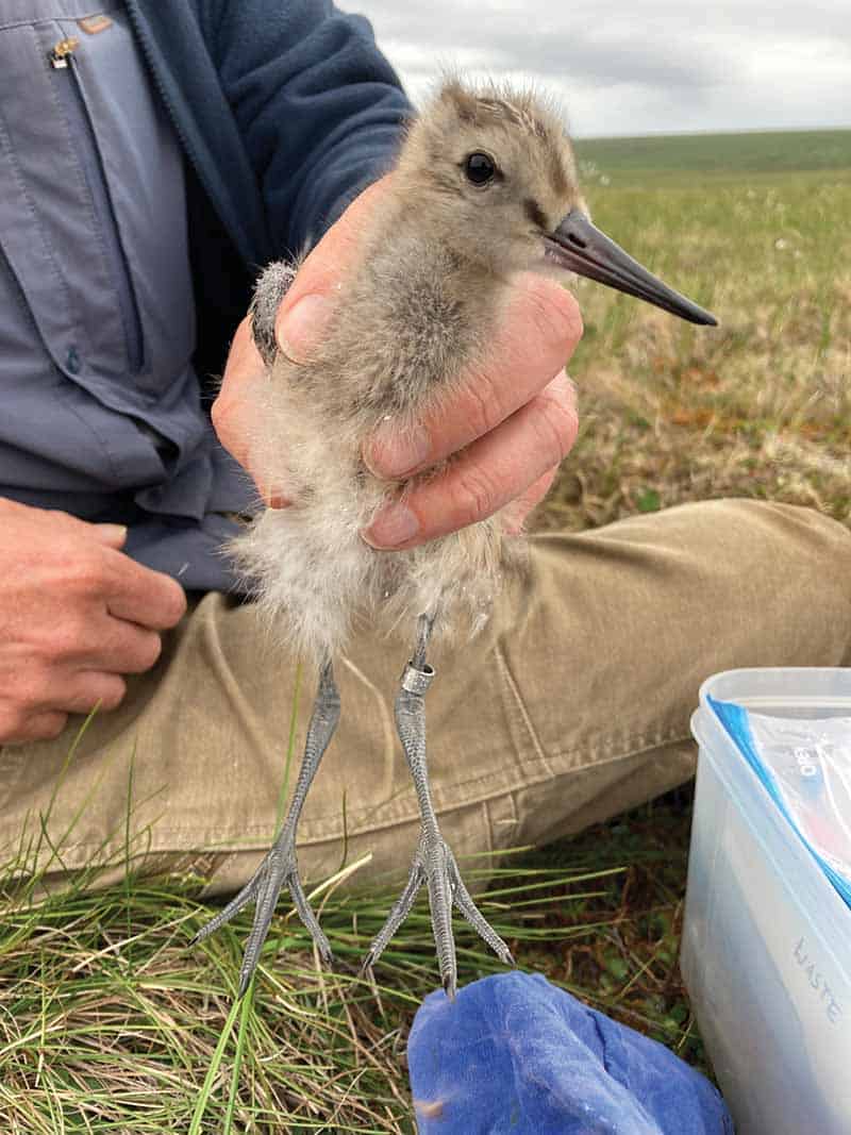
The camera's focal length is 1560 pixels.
The estimated depth of the jacket zipper located at (100, 196) from the camera is 55.2 cm.
The estimated depth of the juvenile godwit chick from the camera is 42.1 cm.
The estimated depth of the point at (683, 646) from the camera is 57.7 cm.
